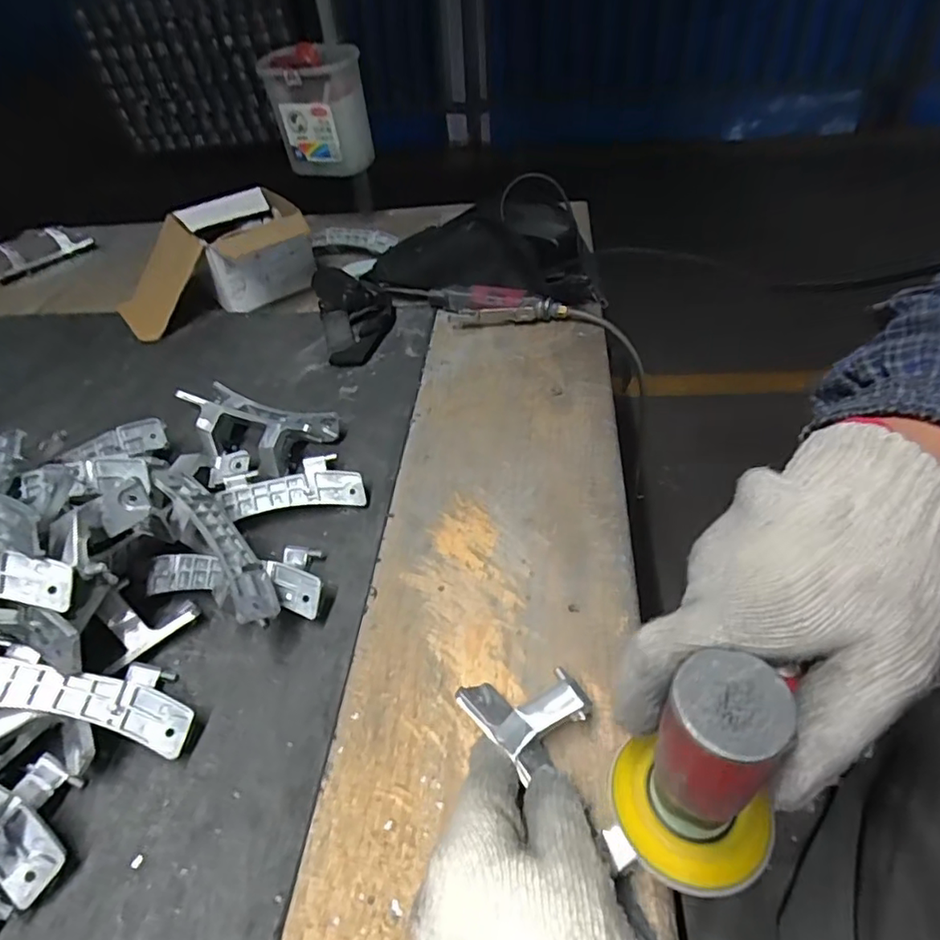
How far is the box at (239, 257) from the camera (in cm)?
76.9
